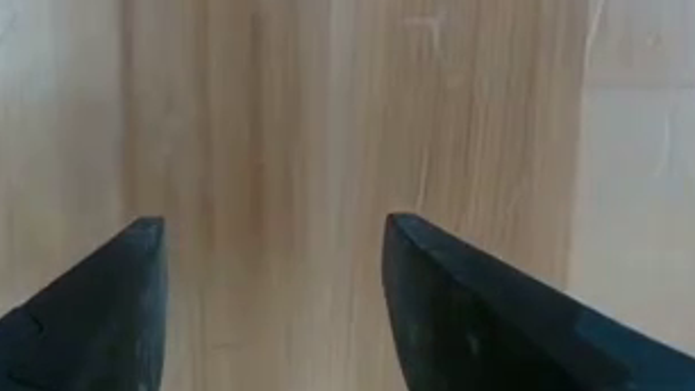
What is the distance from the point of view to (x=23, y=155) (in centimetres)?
11.0

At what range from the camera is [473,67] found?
126 millimetres

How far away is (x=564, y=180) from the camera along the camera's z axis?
0.446ft

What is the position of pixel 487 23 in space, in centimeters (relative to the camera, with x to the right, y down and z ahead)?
(2.3, -2.9, 12.5)

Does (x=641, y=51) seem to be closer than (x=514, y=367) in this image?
No

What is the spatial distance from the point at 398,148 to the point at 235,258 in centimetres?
3.3

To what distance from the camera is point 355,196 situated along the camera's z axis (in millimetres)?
127

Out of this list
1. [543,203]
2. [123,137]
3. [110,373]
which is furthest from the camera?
[543,203]

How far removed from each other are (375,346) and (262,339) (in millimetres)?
20

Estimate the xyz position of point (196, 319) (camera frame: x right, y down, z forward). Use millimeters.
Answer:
(-26, 21, 125)

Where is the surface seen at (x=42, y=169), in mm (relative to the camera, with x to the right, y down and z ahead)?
(-49, -4, 112)

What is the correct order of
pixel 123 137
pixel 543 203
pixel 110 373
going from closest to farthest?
1. pixel 110 373
2. pixel 123 137
3. pixel 543 203

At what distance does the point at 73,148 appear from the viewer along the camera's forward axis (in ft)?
0.369

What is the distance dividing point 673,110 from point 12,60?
11.2 centimetres

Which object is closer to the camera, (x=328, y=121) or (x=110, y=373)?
(x=110, y=373)

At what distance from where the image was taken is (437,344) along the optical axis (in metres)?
0.092

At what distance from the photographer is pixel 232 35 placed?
4.51 inches

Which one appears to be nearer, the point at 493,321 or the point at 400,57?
the point at 493,321

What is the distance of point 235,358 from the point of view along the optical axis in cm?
12.8

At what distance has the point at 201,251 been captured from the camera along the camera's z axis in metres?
0.122

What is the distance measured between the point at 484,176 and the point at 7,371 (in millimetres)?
90

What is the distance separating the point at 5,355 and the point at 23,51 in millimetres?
61
